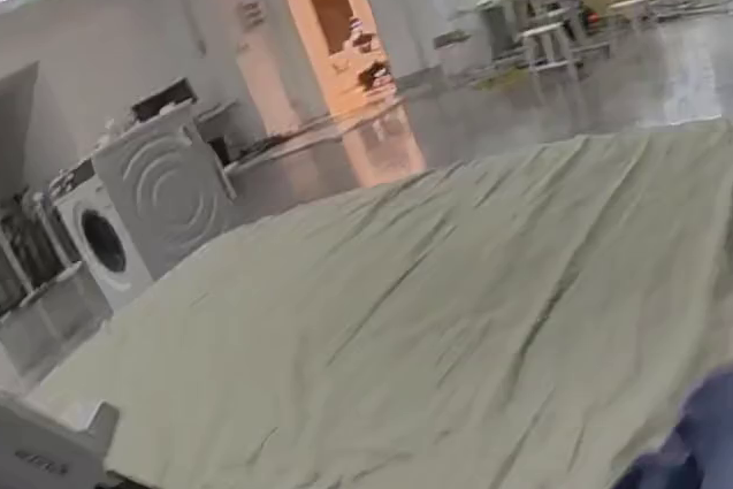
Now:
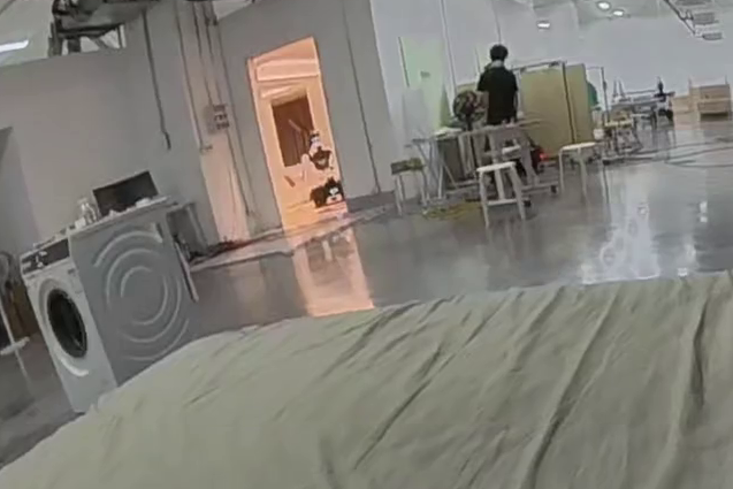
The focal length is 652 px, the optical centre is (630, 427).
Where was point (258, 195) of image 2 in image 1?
[301, 86]
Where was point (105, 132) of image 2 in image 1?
[136, 49]
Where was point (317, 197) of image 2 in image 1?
[364, 80]
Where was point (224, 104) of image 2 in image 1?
[256, 2]
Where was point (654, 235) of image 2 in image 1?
[717, 88]
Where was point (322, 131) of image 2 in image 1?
[362, 15]
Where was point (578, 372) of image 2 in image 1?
[591, 232]
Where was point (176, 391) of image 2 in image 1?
[180, 298]
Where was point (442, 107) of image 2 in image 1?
out of view
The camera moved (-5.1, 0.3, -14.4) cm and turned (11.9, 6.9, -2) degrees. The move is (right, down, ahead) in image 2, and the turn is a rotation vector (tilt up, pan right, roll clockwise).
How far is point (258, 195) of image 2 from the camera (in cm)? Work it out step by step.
Match in image 1: (301, 86)
Lens distortion: too large to triangulate
Depth ≈ 695.0 cm
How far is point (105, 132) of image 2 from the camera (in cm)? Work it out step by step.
Match in image 1: (136, 49)
Lens distortion: too large to triangulate
Depth ≈ 548.8 cm
